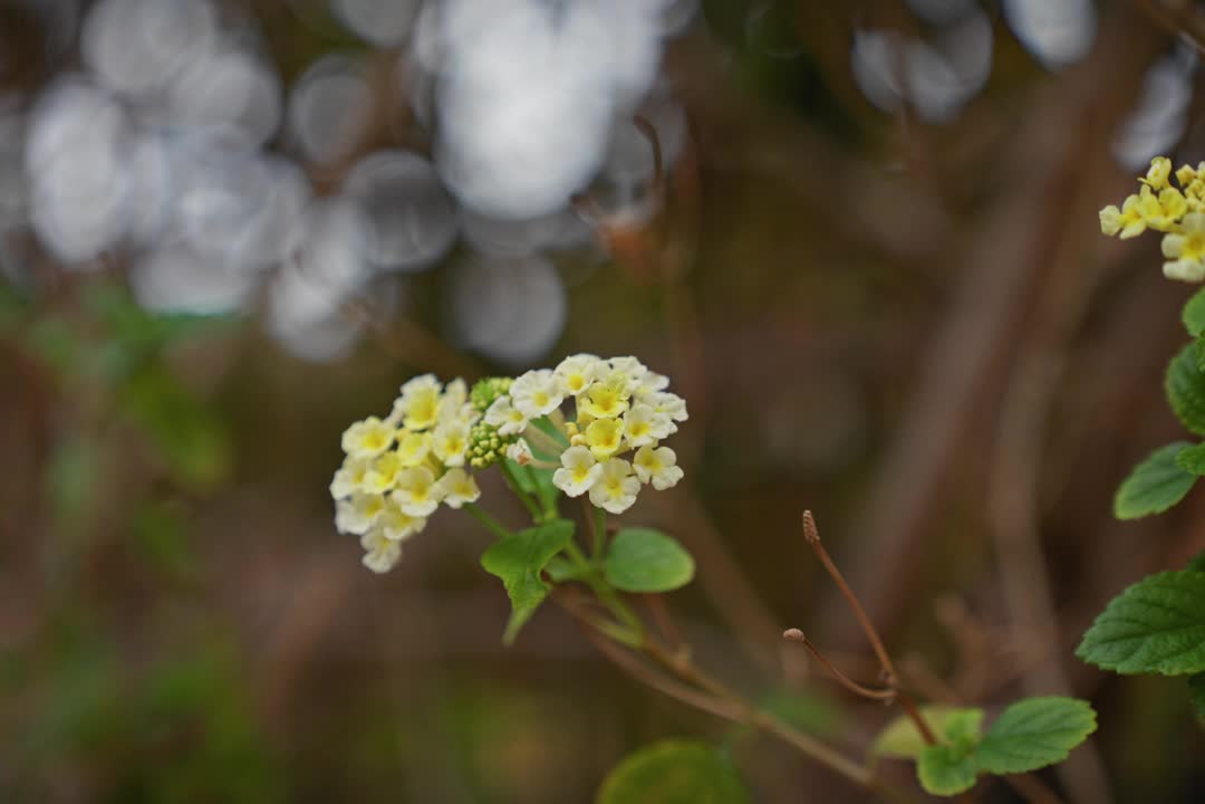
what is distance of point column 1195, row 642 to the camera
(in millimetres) 186 mm
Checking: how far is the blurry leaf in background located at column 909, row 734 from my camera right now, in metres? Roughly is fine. 0.24 m
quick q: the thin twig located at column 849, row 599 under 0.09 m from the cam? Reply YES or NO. NO
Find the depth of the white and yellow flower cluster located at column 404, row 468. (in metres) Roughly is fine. 0.21 m
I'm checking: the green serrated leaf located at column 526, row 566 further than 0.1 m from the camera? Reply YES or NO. YES
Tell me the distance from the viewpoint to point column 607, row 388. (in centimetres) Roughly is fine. 20 cm
